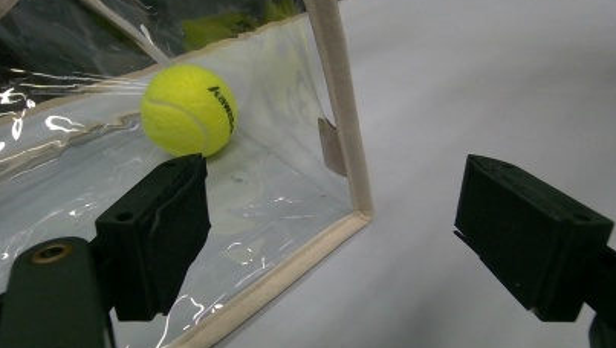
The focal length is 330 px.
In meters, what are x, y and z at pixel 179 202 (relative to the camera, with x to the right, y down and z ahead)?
(-0.032, 0.007, 0.082)

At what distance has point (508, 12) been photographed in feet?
1.481

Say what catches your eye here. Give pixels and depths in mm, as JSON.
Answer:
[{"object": "bag wall", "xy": [275, 101], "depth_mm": 316}]

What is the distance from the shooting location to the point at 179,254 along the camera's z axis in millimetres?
82

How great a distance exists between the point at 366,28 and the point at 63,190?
0.405 meters

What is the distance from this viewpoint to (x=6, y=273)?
18.4 cm

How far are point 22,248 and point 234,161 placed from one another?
0.138 metres

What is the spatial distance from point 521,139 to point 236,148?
0.207 metres

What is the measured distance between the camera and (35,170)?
26.5 cm

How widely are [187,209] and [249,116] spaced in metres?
0.221

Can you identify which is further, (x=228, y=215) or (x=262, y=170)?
(x=262, y=170)

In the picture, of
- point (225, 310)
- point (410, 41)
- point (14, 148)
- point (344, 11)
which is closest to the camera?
point (225, 310)

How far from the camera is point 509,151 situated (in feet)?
0.724

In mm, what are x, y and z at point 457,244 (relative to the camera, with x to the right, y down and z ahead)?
(76, 36, 167)

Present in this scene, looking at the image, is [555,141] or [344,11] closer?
[555,141]

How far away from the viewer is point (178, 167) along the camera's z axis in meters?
0.090

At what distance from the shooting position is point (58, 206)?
0.740ft

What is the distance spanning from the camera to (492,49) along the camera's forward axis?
359mm
